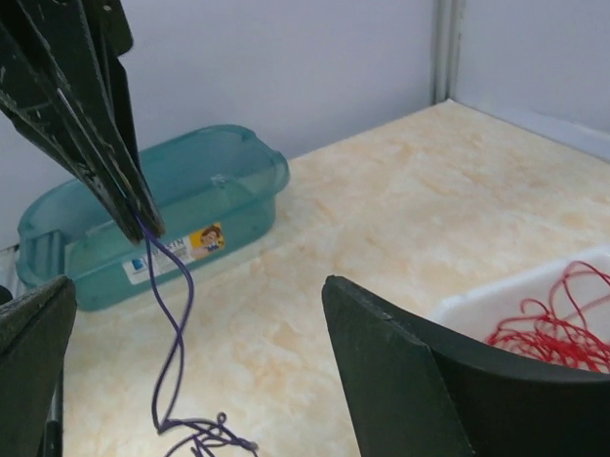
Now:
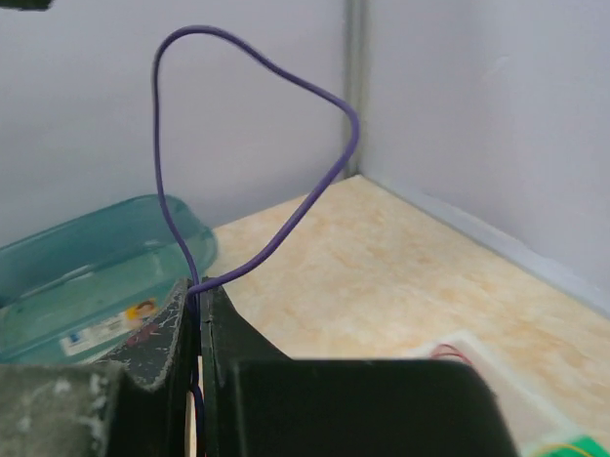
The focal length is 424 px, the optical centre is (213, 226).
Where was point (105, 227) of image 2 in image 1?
[169, 160]
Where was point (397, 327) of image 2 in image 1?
[505, 255]
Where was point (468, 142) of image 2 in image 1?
[606, 35]
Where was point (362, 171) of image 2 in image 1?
[454, 95]
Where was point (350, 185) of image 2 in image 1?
[441, 110]
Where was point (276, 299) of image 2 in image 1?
[356, 228]
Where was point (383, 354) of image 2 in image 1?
[488, 284]
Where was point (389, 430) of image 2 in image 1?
on the gripper
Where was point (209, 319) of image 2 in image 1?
on the gripper
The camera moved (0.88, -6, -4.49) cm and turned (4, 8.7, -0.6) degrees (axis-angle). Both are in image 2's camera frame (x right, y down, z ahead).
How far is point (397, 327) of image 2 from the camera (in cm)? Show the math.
In image 1: (505, 255)
Lens distortion: small
Without the rotation = (505, 255) rotated by (-4, -8.7, 0.6) degrees = (420, 284)
Shift in y = 284 - 327 = -43 px
Pixels from centre = 284 - 226 = 58 px
Depth = (focal length × move down - pixels from centre × move ahead) / shift = (424 × (-6) - 58 × (-4.49)) / (-43) = (-2544 - (-260.42)) / (-43) = -2283.58 / (-43) = 53.1 cm
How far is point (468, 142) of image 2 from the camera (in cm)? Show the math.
In image 1: (606, 35)
Lens distortion: small
Without the rotation = (606, 35) rotated by (-4, -8.7, 0.6) degrees = (494, 92)
Shift in y = 92 - 142 = -50 px
Pixels from centre = 92 - 226 = -134 px
Depth = (focal length × move down - pixels from centre × move ahead) / shift = (424 × (-6) - (-134) × (-4.49)) / (-50) = (-2544 - 601.66) / (-50) = -3145.66 / (-50) = 62.9 cm
